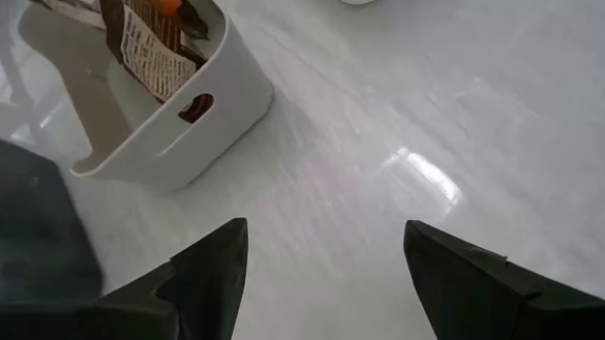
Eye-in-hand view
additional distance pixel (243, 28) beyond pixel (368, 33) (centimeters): 4.6
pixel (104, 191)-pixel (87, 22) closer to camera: pixel (87, 22)
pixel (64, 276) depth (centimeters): 24.7
